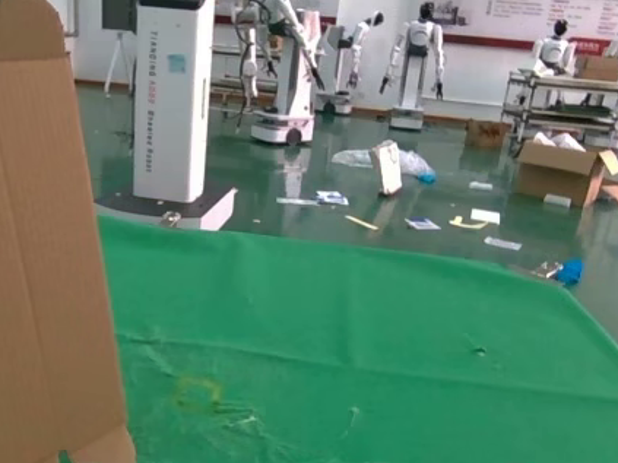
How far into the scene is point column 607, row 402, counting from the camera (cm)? 52.2 cm, roughly.
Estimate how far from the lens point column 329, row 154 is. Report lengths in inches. Roughly 177.9 in from the viewpoint.
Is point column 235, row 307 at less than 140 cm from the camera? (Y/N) Y
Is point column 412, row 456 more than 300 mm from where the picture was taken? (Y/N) Y
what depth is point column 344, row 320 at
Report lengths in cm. 60.5 cm from the camera.
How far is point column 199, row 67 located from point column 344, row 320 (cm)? Best guess: 189.2 cm.
